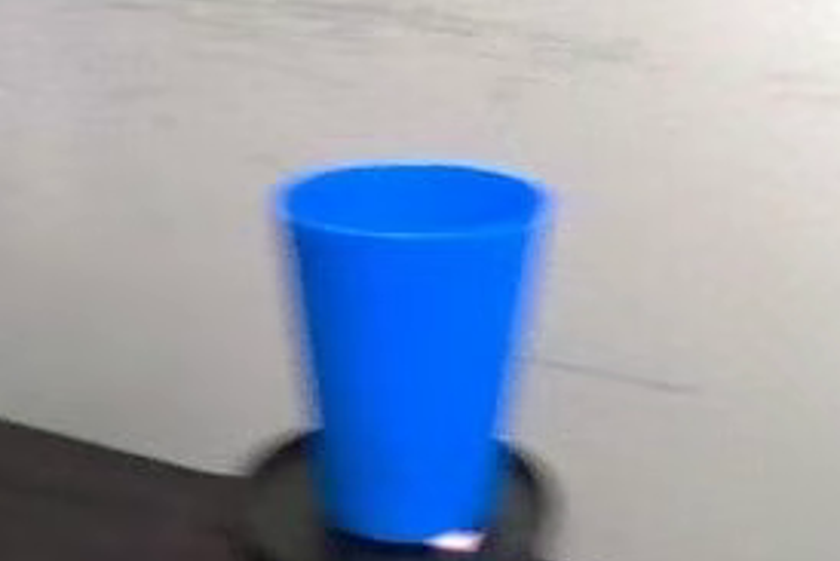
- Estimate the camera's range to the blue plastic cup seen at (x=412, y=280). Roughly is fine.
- approx. 26 cm
